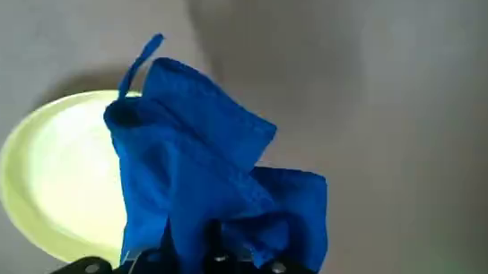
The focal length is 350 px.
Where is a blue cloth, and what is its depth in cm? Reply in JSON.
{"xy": [189, 146], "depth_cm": 12.0}
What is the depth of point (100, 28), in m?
0.234
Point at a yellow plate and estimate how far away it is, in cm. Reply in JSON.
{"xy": [59, 191], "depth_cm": 28.9}
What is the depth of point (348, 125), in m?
0.281
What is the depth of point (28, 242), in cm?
31.7
